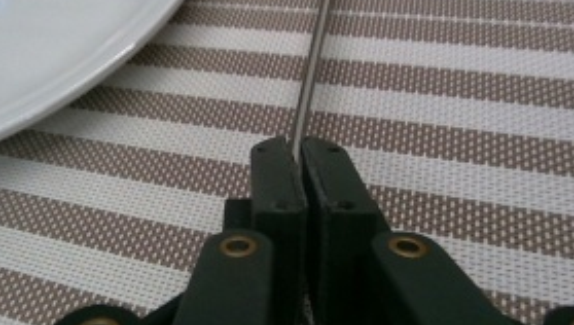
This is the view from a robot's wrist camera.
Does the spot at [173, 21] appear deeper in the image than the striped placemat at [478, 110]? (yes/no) yes
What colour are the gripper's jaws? Black
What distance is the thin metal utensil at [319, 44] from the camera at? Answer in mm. 150 millimeters
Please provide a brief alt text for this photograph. A robotic gripper is positioned at a slender metal rod on a striped woven surface, with part of a white dish to the left.
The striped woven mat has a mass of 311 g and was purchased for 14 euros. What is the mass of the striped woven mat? The mass of the striped woven mat is 311 g.
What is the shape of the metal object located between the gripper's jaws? Long, thin and straight
